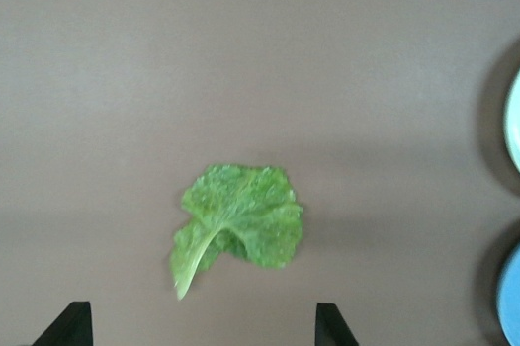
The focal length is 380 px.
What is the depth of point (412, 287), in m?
0.44
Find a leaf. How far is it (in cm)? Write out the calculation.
Location: (245, 210)
Edge pixels: (174, 238), (296, 201)
Span in the image = sqrt((296 - 174)**2 + (238 - 201)**2) = 127 px
Real span ~ 14.0 cm
Distance = focal length * real span / span in the image = 380 * 14.0 / 127 = 41.9 cm
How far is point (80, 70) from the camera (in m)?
0.40
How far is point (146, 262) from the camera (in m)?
0.43
